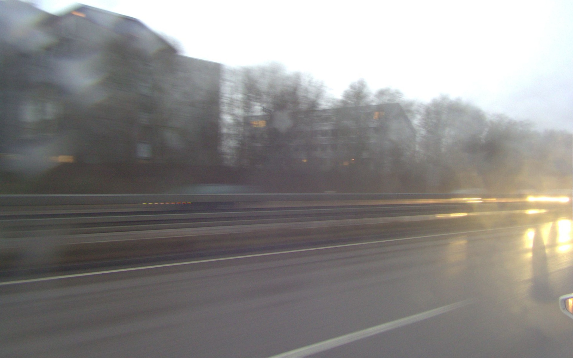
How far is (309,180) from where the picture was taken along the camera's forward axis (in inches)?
1175

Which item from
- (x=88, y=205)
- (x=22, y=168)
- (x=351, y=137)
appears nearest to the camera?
(x=88, y=205)

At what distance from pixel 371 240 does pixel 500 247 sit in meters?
2.98

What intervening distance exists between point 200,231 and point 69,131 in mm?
22354

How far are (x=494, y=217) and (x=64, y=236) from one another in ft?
49.3

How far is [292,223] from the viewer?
9.00 m

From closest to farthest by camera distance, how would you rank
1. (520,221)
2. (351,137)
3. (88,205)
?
1. (88,205)
2. (520,221)
3. (351,137)

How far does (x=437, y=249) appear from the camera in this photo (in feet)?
22.7

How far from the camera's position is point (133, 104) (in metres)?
22.1

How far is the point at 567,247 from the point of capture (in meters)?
7.10

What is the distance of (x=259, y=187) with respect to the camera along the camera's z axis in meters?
7.71

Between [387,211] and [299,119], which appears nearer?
[387,211]

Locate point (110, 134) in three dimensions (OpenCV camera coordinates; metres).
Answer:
(-14.33, -3.62, 23.69)

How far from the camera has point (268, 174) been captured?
30051 millimetres

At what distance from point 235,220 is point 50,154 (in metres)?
20.8

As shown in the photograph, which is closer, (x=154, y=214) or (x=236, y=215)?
(x=154, y=214)

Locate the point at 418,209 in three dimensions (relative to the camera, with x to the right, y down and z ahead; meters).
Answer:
(4.60, 0.96, 10.44)

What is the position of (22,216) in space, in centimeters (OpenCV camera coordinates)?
(-525, 66, 579)

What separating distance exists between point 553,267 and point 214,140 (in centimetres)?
2508

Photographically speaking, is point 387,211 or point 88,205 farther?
point 387,211

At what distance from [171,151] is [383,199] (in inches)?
747

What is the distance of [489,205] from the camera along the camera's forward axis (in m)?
12.6

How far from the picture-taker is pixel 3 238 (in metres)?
5.11
